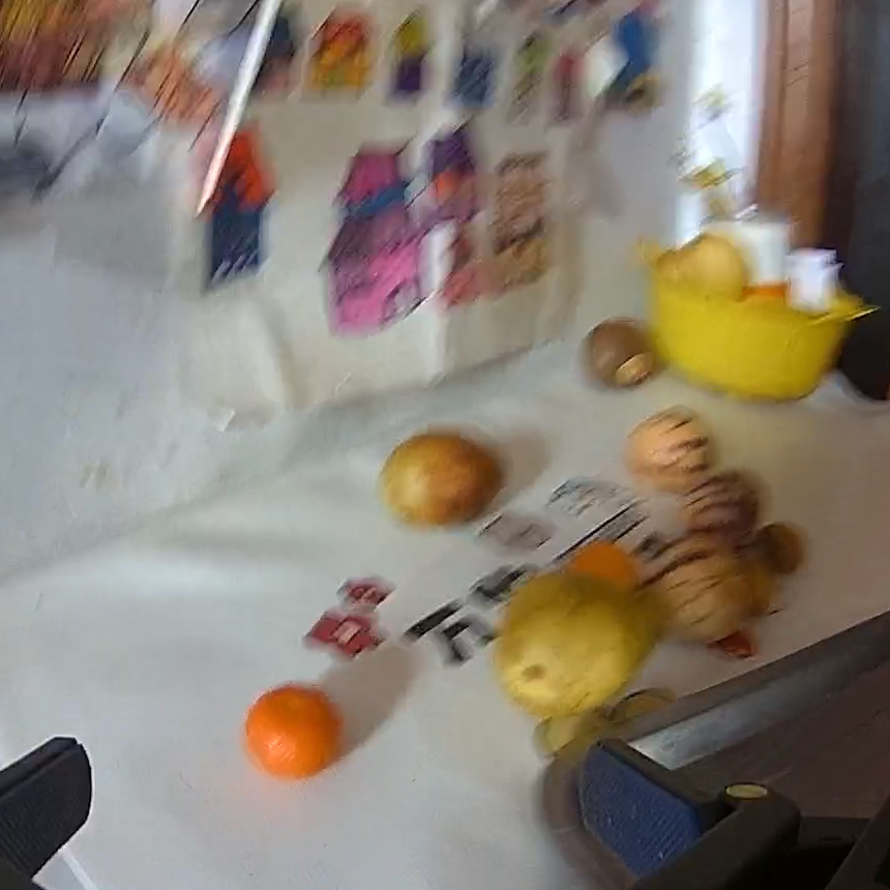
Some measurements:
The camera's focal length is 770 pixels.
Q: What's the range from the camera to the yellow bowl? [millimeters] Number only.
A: 531
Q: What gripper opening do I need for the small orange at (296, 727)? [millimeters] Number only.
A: 32
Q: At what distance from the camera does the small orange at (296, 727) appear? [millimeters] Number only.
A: 251
